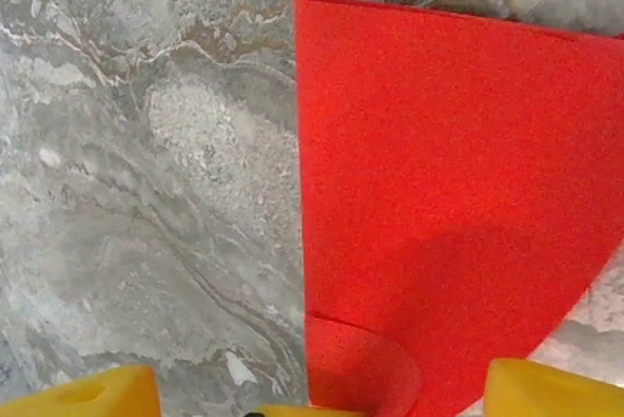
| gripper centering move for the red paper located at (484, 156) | 37 millimeters to the right, 22 millimeters up. |
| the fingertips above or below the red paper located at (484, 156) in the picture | Below. |
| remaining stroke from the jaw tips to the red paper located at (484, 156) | 47 millimeters. |
